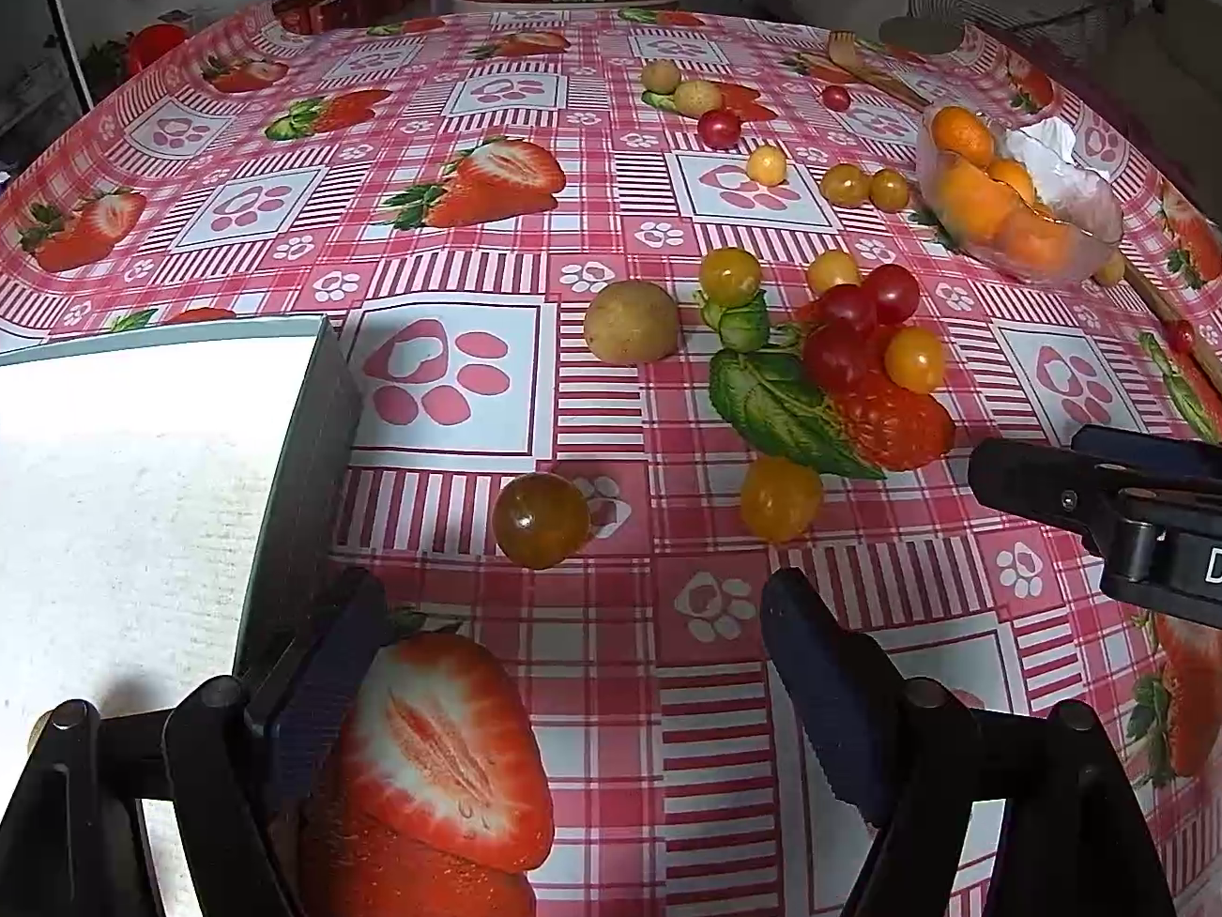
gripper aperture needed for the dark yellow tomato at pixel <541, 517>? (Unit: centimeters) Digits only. 2.3
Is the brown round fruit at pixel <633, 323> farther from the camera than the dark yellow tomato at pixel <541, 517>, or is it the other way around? brown round fruit
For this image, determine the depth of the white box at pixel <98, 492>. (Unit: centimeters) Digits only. 14.2
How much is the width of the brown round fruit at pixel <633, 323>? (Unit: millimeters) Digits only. 28
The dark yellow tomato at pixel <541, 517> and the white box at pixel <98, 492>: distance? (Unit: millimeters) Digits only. 149
